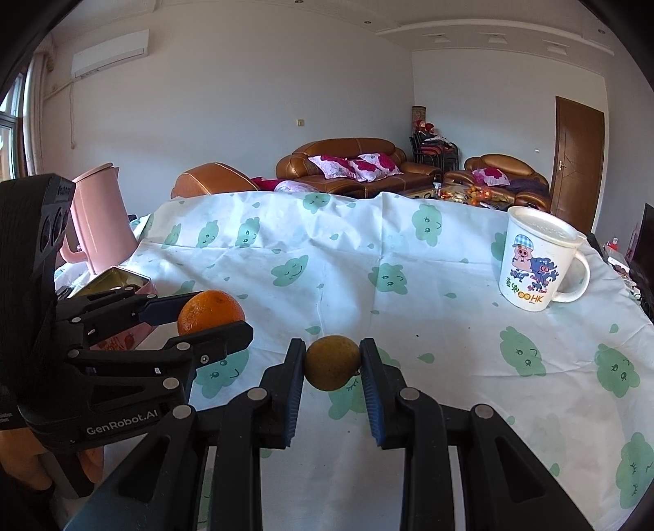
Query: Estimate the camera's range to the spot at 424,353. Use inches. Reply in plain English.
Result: From the viewpoint of this photo, the spot at 424,353 is 7.4 in away.
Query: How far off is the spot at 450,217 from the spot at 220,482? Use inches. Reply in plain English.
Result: The spot at 450,217 lies at a distance from the spot at 220,482 of about 14.5 in.
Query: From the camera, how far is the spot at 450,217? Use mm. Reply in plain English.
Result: The estimated depth of the spot at 450,217 from the camera is 319 mm.
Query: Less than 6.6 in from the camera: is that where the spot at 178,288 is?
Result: no
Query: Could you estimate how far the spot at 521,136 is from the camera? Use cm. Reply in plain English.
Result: The spot at 521,136 is at a depth of 246.7 cm.
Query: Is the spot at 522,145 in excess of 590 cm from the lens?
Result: no
